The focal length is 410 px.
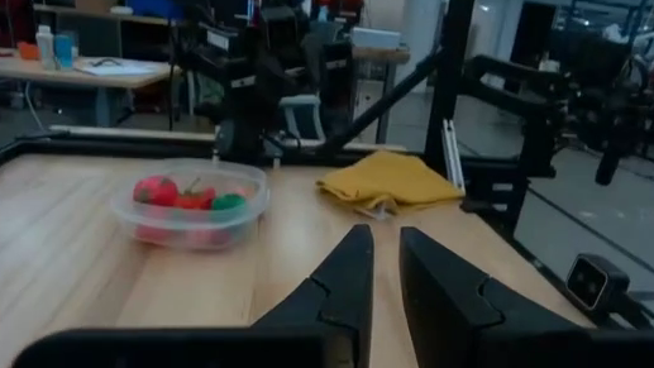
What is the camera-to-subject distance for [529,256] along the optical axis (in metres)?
0.505

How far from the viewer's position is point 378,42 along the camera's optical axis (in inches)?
84.20

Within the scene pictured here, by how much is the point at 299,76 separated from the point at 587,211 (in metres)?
3.018

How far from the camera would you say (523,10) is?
437.3 centimetres

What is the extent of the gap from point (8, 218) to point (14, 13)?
4.231 metres

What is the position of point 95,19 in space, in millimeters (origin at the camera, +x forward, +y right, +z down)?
(3112, -1730, -1233)

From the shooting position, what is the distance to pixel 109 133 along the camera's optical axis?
2.609ft

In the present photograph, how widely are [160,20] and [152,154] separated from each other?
3.050 meters

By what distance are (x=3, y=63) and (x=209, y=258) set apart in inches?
79.13

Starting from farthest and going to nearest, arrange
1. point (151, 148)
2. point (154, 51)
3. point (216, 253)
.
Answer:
point (154, 51)
point (151, 148)
point (216, 253)

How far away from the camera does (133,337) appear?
36mm

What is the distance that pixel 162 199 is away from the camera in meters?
0.483

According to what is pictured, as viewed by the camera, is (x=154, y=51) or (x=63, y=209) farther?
(x=154, y=51)

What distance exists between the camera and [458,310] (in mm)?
64

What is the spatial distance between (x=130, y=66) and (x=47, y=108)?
1.368 m

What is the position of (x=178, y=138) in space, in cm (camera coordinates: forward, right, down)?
(80.1, -28.3, -8.8)

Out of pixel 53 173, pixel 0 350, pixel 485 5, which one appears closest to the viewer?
pixel 0 350

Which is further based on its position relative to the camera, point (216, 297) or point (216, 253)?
point (216, 253)

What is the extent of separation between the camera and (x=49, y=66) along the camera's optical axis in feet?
6.137

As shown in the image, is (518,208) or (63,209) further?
(518,208)

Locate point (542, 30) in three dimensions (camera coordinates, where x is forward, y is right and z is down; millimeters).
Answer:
(4196, 2295, -1634)

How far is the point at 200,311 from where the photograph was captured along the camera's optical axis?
369 millimetres

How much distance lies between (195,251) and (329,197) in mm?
231
